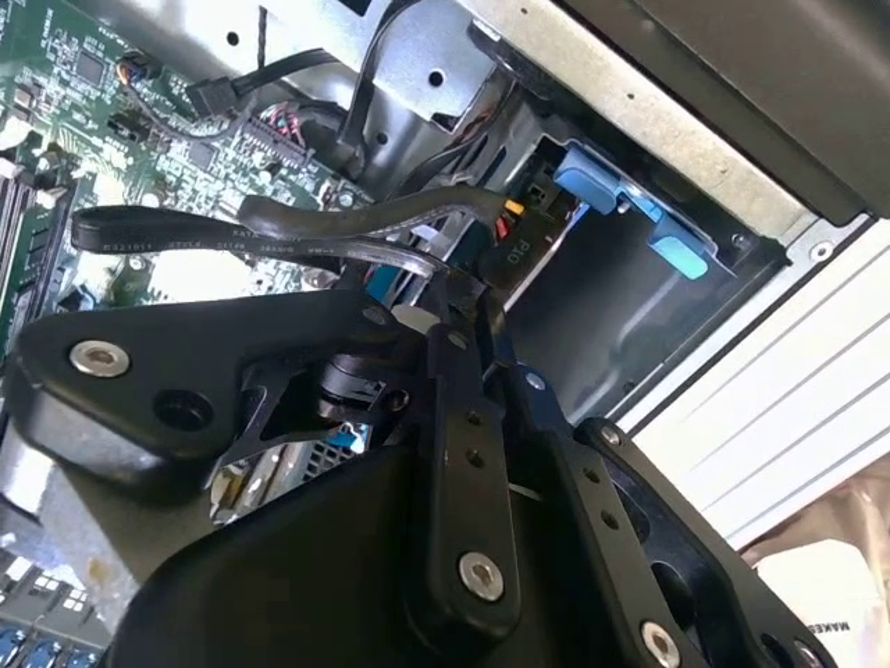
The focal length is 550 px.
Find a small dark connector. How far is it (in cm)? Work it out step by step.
Location: (212, 96)
Opposite edges: (193, 105), (232, 87)
Span in pixels = √((232 − 193)² + (105 − 87)²) = 43 px
Physical span ≈ 1.8 cm
Depth = focal length × physical span / span in pixels = 550 × 1.8 / 43 = 23.0 cm
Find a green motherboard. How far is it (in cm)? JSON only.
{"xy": [78, 149], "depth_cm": 27.5}
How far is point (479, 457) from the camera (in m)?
0.084
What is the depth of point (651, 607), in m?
0.069
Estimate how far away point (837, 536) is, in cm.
57.4
